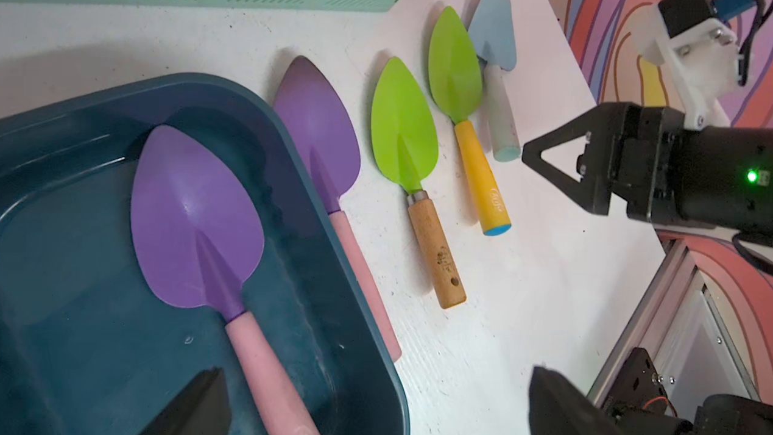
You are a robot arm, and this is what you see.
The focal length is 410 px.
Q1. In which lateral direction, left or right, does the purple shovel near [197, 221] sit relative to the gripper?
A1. Left for the purple shovel near [197, 221].

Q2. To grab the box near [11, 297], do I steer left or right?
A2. It's left for the box near [11, 297].

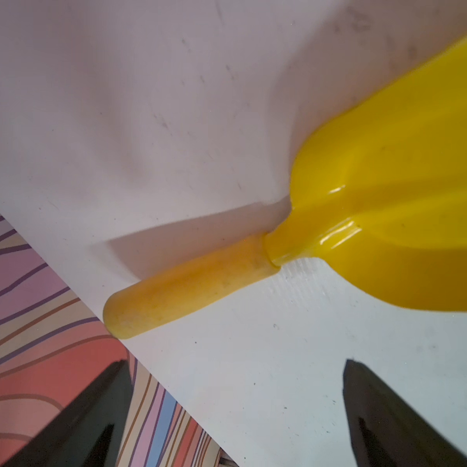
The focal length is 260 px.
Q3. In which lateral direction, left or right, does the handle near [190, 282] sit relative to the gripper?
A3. Left for the handle near [190, 282].

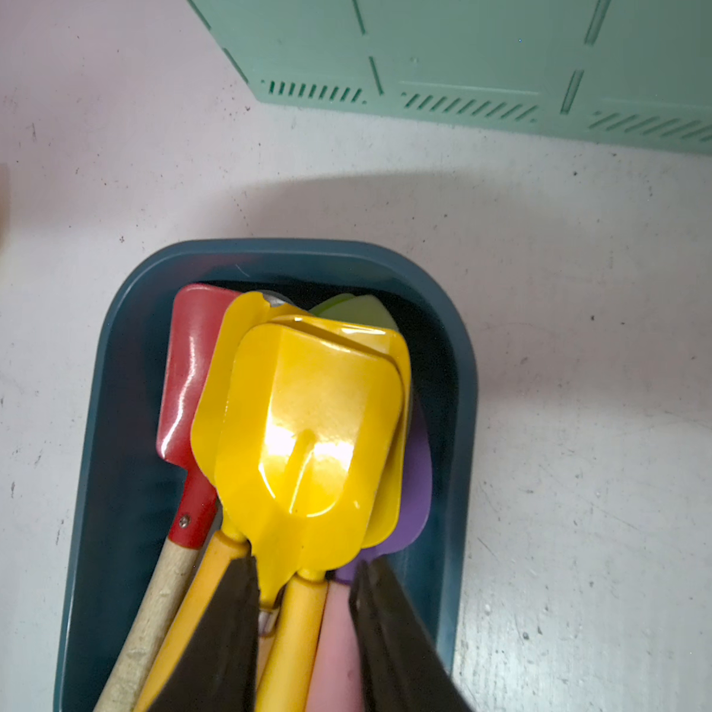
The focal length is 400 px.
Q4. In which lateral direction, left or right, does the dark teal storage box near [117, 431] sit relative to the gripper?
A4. Left for the dark teal storage box near [117, 431].

